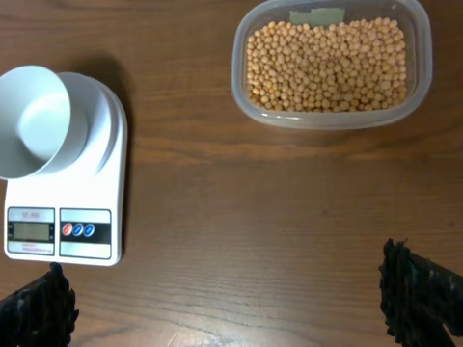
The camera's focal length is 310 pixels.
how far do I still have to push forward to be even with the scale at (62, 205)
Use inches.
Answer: Looks like 9.3 in.
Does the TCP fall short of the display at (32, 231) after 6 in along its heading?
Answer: yes
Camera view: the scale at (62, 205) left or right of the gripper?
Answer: It's left for the scale at (62, 205).
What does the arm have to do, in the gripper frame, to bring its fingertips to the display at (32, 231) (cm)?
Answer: It's 21.6 cm left, 14.5 cm down and 23.0 cm forward in the gripper's frame.
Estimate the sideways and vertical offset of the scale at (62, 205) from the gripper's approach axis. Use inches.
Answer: The sideways and vertical offset from the gripper's axis to the scale at (62, 205) is 7.0 in left and 4.4 in down.
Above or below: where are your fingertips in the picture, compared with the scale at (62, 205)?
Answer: In the picture, the fingertips are below the scale at (62, 205).
